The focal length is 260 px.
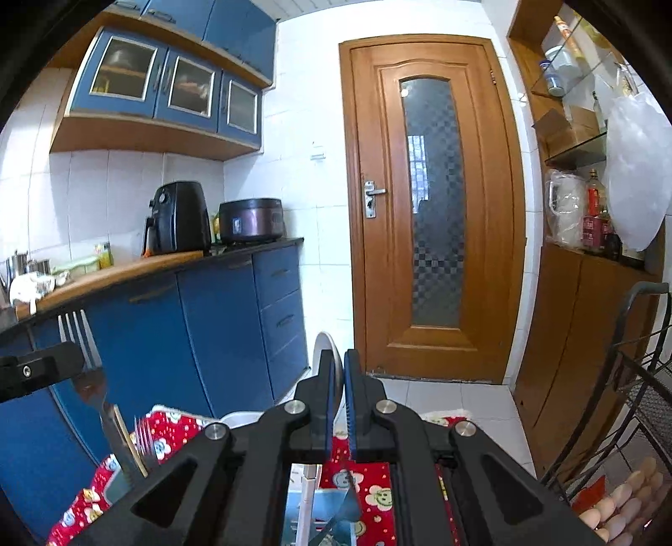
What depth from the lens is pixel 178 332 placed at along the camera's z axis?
0.641 metres

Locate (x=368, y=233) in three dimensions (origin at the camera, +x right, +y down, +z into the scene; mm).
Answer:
(150, -281, 1212)

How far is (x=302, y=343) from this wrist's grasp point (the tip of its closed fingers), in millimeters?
1355

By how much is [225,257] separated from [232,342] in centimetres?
31.1

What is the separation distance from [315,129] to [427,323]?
1162 mm

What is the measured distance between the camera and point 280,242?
1.133m

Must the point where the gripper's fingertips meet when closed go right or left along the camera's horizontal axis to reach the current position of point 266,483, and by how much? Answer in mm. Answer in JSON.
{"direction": "left", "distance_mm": 17}

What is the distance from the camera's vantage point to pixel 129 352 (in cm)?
47.5

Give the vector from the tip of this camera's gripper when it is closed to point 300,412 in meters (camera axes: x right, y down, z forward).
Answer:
(-0.012, 0.000, -0.058)

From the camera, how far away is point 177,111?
67.0 cm

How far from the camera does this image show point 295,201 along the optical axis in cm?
128.8

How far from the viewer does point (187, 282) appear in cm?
66.8

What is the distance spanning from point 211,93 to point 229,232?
2.250ft

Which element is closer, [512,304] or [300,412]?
[300,412]

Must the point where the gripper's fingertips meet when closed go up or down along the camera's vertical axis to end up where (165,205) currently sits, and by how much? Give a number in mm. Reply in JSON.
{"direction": "up", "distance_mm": 353}

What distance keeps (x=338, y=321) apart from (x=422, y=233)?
636mm

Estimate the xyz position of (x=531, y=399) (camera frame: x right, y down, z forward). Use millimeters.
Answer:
(843, 466, 810)

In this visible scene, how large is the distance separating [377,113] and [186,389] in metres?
1.397

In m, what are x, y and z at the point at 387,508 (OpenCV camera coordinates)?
(0.058, 0.250, 0.214)

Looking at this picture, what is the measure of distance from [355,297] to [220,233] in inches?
29.20

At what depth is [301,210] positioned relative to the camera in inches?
50.83

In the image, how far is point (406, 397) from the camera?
121.9 centimetres

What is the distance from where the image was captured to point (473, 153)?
94.9 centimetres

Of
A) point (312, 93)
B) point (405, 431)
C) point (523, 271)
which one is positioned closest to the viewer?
point (405, 431)

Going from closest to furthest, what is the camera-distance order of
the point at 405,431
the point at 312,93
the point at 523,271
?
the point at 405,431 → the point at 523,271 → the point at 312,93

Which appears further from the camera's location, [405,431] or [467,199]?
[467,199]
